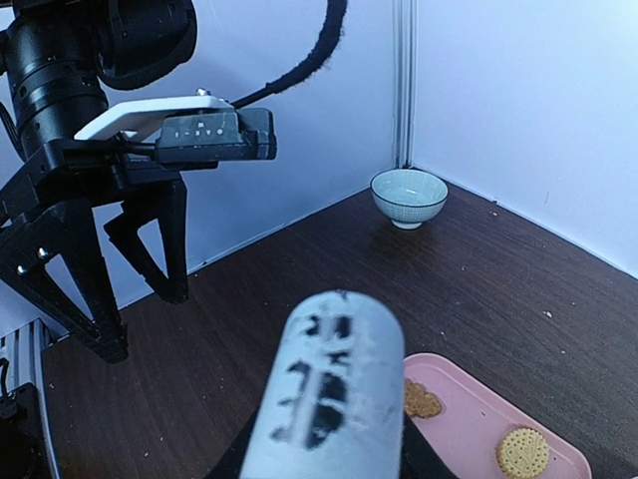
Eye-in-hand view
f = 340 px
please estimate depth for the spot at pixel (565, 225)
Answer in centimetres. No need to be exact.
46 centimetres
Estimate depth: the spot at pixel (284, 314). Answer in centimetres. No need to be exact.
37 centimetres
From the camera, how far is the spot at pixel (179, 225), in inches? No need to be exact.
8 inches
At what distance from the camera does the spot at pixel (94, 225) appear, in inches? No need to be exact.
5 inches
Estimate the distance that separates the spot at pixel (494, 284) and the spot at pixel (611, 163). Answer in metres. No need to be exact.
0.26 metres
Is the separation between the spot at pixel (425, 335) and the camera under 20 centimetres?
No
